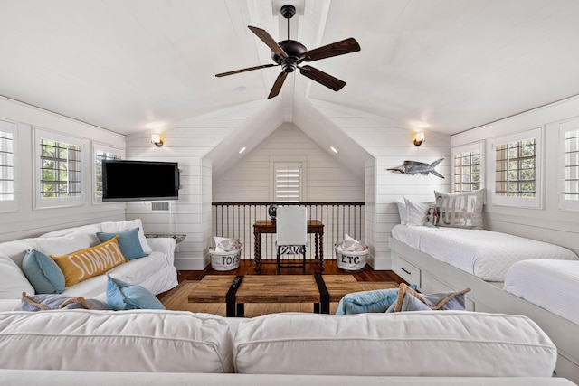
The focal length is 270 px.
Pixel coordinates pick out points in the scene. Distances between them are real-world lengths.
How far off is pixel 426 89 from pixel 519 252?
6.52 feet

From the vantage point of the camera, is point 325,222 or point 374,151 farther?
point 325,222

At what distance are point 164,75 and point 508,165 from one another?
4.29m

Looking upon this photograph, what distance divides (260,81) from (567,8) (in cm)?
307

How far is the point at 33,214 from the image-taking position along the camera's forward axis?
291 cm

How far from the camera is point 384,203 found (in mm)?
4496

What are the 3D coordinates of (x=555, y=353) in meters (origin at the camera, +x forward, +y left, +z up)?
(0.83, -0.83, -0.50)

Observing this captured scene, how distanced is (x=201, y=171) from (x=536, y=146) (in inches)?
177

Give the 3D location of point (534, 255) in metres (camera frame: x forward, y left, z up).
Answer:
(2.42, -2.21, -0.56)

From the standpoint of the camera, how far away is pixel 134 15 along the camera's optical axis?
202cm

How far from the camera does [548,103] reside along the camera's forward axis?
2.83 m

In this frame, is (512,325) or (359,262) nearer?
(512,325)

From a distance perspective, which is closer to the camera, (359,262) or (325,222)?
(359,262)

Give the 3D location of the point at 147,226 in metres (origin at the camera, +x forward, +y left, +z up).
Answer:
(4.57, 2.41, -0.57)

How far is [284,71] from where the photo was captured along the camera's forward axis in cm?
245

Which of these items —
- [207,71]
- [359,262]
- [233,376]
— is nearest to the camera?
[233,376]

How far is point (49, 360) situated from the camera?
30.8 inches

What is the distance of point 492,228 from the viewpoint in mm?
3650

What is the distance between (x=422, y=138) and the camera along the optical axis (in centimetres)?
438

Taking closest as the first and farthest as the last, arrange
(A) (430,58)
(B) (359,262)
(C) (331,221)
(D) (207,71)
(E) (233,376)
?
(E) (233,376)
(A) (430,58)
(D) (207,71)
(B) (359,262)
(C) (331,221)

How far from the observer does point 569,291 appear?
169 cm

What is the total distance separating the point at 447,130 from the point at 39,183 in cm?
558

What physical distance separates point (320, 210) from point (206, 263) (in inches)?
121
